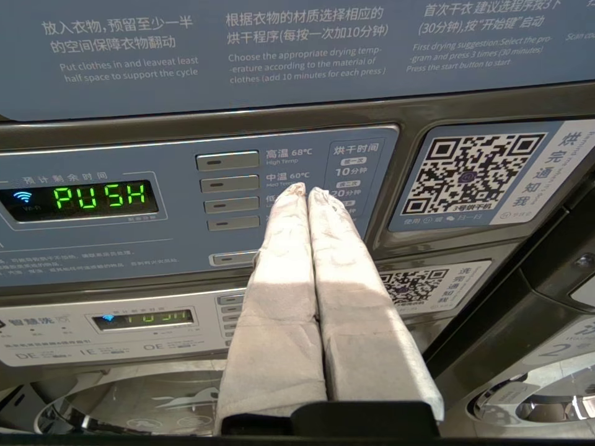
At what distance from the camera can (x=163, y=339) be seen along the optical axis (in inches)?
12.83

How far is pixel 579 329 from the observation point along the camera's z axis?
46.3 centimetres

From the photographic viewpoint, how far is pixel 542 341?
49.1 centimetres

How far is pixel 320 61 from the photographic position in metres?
0.157

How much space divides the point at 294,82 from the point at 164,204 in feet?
0.288

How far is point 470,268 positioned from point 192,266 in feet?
0.713

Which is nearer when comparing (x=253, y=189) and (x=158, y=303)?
(x=253, y=189)

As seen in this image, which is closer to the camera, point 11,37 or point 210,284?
point 11,37

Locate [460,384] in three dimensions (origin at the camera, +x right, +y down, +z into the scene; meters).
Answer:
(0.256, 0.255, 0.656)

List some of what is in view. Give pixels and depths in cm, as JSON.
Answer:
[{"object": "blue control panel", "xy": [57, 229], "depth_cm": 20.0}, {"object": "QR code label", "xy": [470, 173], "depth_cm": 23.2}]

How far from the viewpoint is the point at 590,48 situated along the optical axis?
0.178m

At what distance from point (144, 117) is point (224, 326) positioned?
20.9 centimetres

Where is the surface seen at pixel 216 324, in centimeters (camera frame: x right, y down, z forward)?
(-6.4, 8.0, 31.9)

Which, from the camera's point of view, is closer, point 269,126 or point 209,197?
point 269,126

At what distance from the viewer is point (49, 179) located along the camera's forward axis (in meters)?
0.174

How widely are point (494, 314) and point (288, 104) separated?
44.3cm

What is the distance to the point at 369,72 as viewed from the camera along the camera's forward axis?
6.49 inches

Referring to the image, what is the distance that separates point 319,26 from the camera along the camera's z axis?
146mm
